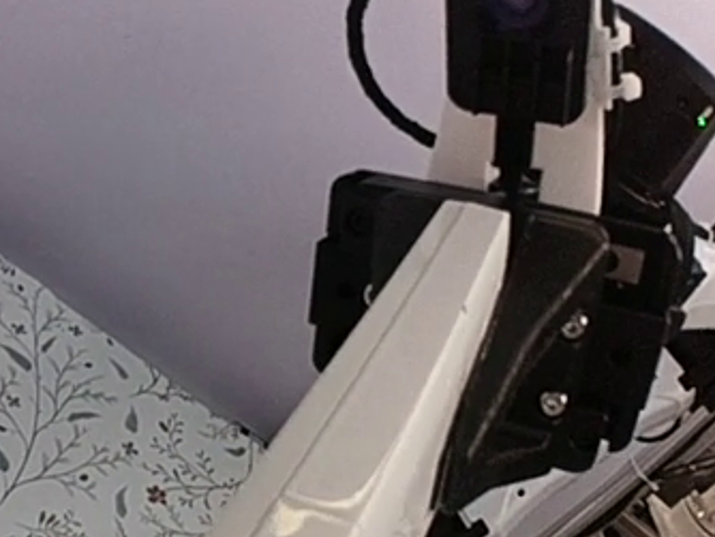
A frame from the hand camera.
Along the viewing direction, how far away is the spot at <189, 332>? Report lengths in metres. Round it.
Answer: 0.71
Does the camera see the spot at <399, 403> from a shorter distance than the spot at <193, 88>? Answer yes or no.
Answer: Yes.
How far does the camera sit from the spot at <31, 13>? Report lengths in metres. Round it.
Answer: 0.61
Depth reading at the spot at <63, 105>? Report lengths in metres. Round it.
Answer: 0.64
